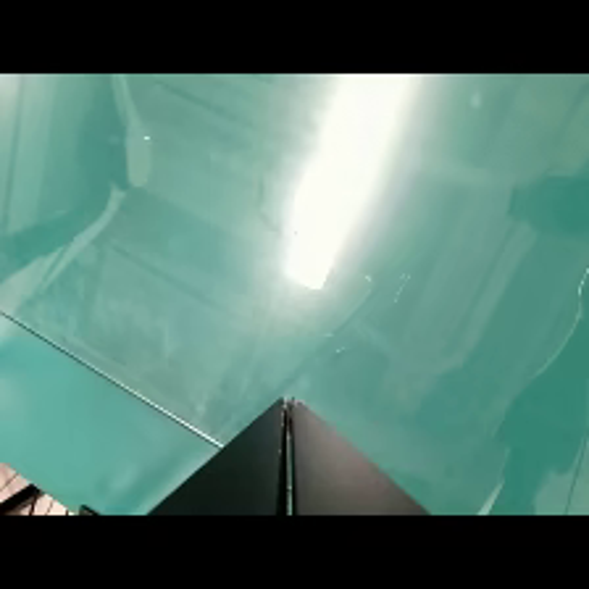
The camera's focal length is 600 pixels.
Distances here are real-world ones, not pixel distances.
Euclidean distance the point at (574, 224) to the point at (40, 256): 0.449m
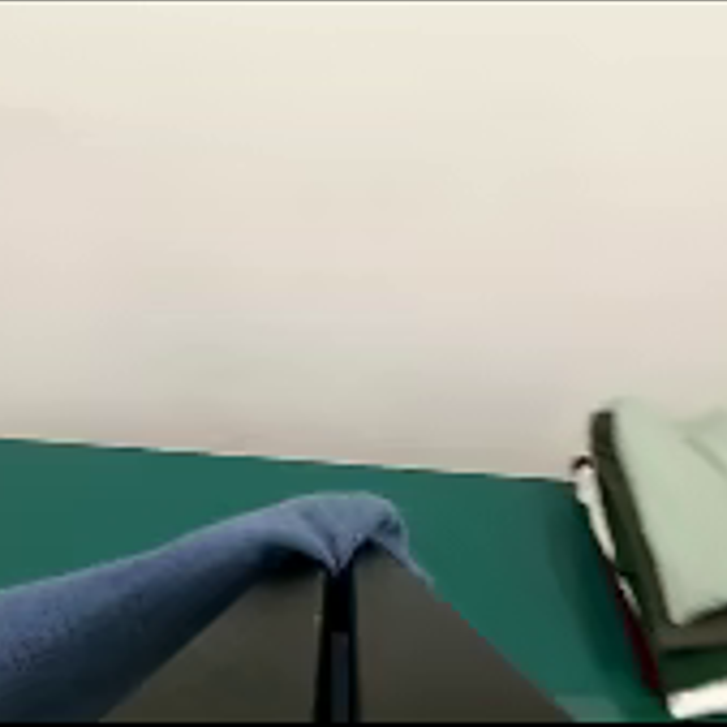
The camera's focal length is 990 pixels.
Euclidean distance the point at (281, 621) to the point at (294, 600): 0.008m
